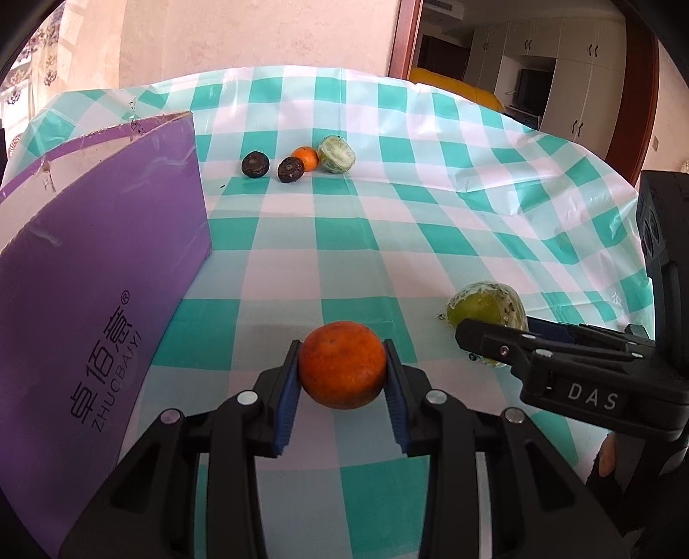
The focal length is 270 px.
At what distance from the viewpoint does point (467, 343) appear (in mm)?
135

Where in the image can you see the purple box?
(99, 275)

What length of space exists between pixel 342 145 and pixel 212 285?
0.923ft

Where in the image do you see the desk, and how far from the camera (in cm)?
(388, 224), 27.8 cm

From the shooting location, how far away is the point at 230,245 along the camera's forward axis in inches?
8.68

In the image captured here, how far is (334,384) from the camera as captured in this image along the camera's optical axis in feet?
0.30

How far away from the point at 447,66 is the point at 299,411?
4.81m

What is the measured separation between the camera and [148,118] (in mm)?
142

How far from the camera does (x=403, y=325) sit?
0.591 feet

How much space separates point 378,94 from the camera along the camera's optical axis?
387 millimetres

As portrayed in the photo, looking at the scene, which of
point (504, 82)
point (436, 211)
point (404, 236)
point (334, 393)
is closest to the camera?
point (334, 393)

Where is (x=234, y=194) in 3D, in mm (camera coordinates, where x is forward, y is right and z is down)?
(294, -134, -109)

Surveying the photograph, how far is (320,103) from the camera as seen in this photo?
37.1 centimetres

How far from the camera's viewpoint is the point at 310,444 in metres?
0.12

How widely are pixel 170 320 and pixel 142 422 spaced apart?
75 millimetres

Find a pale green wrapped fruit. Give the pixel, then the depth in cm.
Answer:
(337, 154), 34.2 cm

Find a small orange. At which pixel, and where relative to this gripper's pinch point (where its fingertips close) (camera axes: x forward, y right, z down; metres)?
[306,158], offset (0.214, -0.053, -0.211)

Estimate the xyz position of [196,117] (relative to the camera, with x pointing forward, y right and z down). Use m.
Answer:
(0.343, -0.258, -0.289)

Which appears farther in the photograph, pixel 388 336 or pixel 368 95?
pixel 368 95

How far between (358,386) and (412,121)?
1.553ft

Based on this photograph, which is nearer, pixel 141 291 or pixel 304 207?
pixel 141 291
